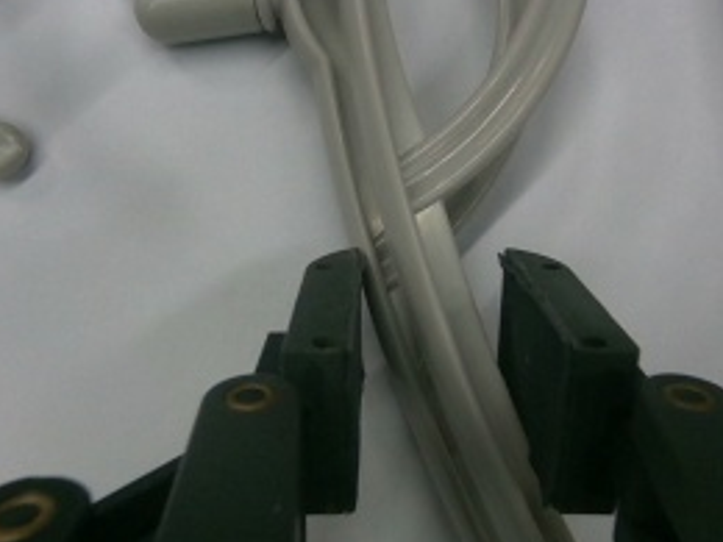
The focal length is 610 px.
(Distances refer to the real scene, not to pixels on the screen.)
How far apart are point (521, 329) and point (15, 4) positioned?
0.129 metres

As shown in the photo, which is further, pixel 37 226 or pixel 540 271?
pixel 37 226

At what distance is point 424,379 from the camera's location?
4.19 inches

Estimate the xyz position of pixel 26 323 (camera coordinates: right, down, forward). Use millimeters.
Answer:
(-64, 10, 118)

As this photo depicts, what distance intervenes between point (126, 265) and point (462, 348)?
0.230ft

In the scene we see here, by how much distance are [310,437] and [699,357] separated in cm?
8.4

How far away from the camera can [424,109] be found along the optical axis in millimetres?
127

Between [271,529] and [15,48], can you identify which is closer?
[271,529]

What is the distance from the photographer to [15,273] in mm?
120

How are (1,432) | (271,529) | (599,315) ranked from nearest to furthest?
(271,529)
(599,315)
(1,432)

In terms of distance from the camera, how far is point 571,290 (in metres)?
0.083

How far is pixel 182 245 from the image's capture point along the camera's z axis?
4.78 inches

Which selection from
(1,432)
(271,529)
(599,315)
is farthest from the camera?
(1,432)

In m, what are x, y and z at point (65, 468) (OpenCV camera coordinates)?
(-0.054, 0.036, 0.112)

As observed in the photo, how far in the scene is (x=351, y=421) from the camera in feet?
0.240

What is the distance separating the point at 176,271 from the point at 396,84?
0.183 ft

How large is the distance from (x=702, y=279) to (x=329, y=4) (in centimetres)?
9.3

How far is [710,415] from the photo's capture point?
0.064 metres

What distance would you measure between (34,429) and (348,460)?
7.2cm

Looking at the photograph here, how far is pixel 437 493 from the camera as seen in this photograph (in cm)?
10.9

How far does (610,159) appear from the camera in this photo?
12.5 centimetres

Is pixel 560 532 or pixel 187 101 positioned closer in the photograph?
pixel 560 532

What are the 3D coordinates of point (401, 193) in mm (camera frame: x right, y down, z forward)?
(7, -14, 107)
